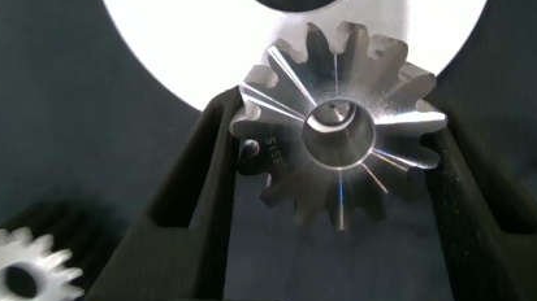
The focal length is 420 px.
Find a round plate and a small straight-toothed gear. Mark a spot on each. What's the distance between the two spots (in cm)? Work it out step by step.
Round plate: pixel (198, 31), depth ≈ 14.8 cm
Small straight-toothed gear: pixel (297, 130), depth ≈ 9.8 cm
Offset across the image ≈ 4.7 cm
Depth offset = 14.8 - 9.8 = 5.0 cm
Straight-line distance = sqrt(offset across the image^2 + depth offset^2) = sqrt(4.7^2 + 5.0^2) = 6.9 cm
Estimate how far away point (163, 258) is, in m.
0.070
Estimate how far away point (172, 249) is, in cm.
7.2
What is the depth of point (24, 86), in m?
0.156
